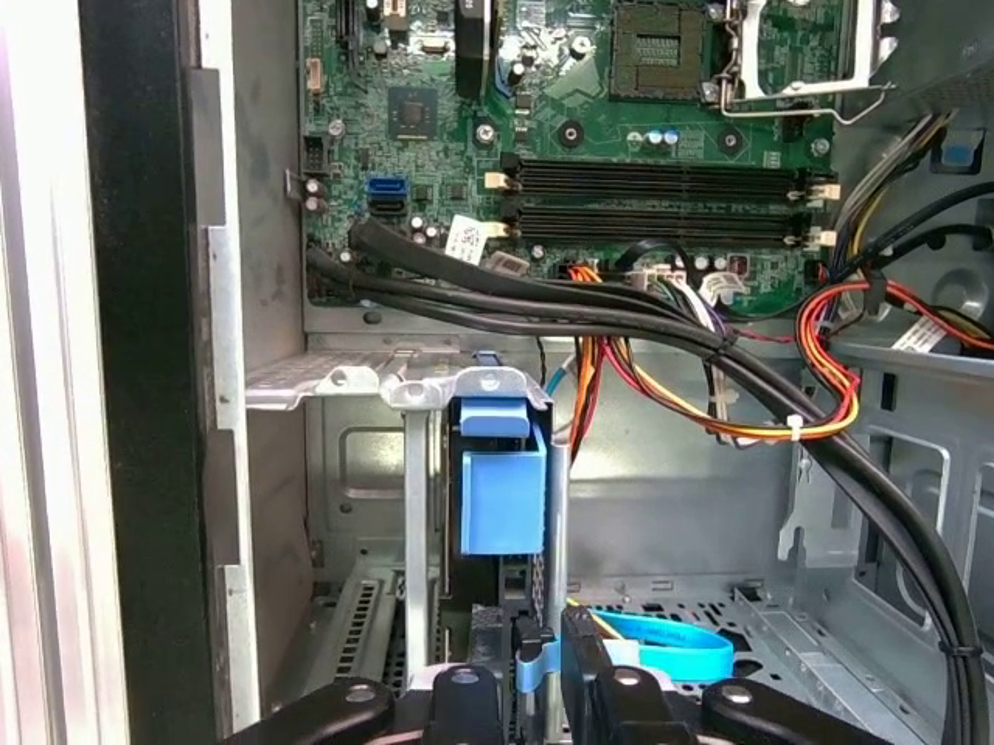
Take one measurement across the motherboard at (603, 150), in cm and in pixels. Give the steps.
Physical size ≈ 24.0 cm
Endpoints: (303, 137), (827, 161)
Size in the image = sqrt((827 - 303)^2 + (161 - 137)^2) = 525 px
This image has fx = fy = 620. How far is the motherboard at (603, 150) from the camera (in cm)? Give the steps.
Distance from the camera = focal length * physical size / size in the image = 620 * 24.0 / 525 = 28.3 cm
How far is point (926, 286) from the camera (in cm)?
30.9
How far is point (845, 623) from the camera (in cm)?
27.9
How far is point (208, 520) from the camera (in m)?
0.136
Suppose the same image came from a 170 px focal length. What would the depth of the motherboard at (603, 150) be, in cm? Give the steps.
Distance from the camera = focal length * physical size / size in the image = 170 * 24.0 / 525 = 7.8 cm
